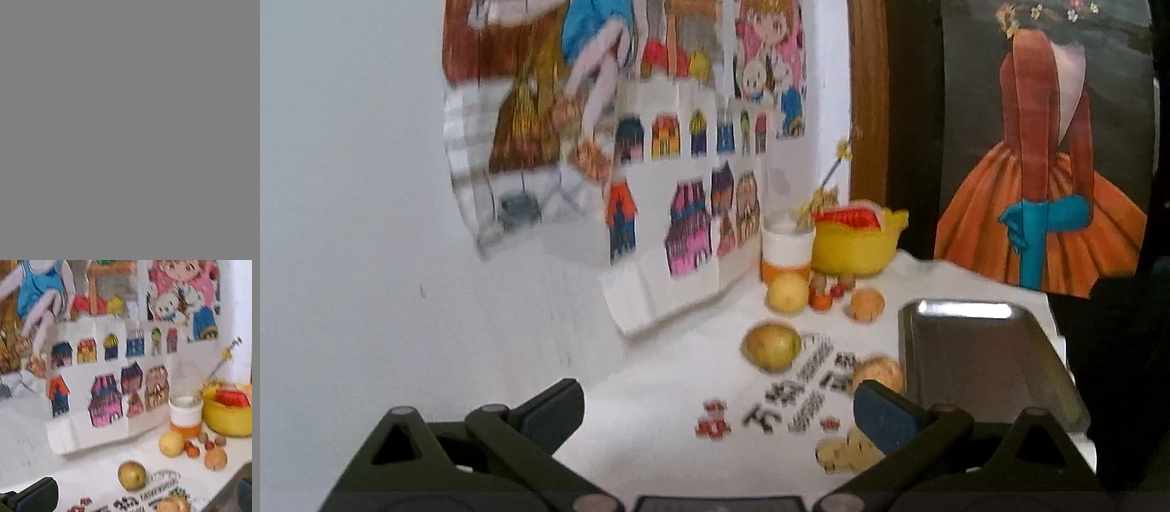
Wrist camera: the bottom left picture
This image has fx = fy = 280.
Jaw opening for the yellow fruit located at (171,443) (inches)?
My estimate is 2.2in.
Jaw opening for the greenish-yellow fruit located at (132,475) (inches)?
My estimate is 2.1in.
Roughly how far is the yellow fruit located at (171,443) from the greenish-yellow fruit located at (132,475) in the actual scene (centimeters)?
About 14.8cm, straight-line.
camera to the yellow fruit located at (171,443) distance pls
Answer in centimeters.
Roughly 60.0cm from the viewpoint.
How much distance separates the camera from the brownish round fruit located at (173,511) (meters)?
0.398m from the camera.
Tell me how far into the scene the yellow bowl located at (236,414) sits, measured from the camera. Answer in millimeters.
Estimated at 631mm.
